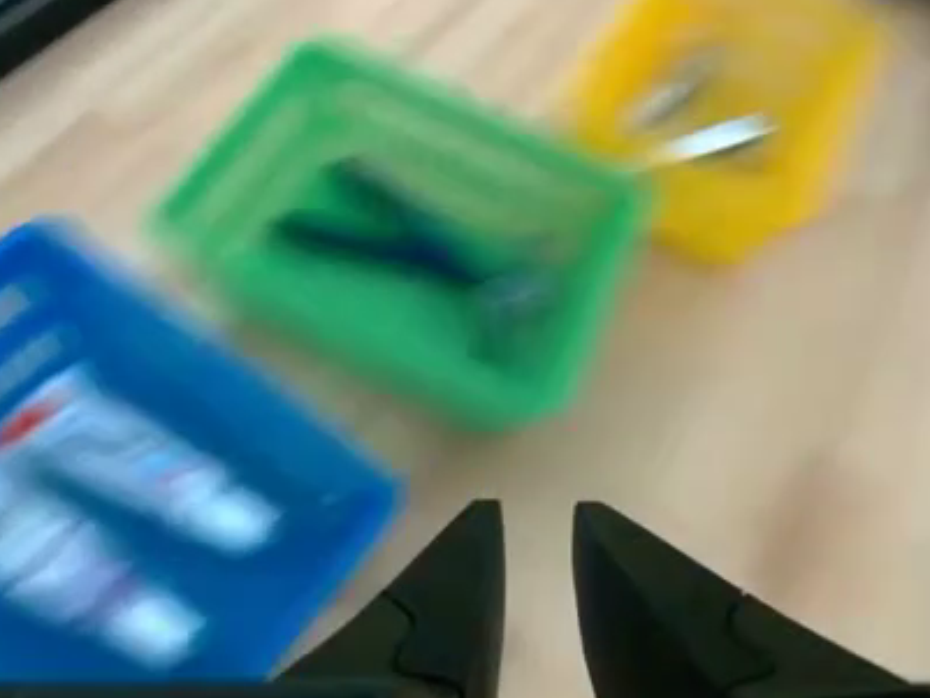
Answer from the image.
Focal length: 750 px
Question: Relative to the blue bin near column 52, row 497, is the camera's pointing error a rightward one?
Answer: yes

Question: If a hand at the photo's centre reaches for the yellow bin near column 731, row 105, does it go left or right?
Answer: right

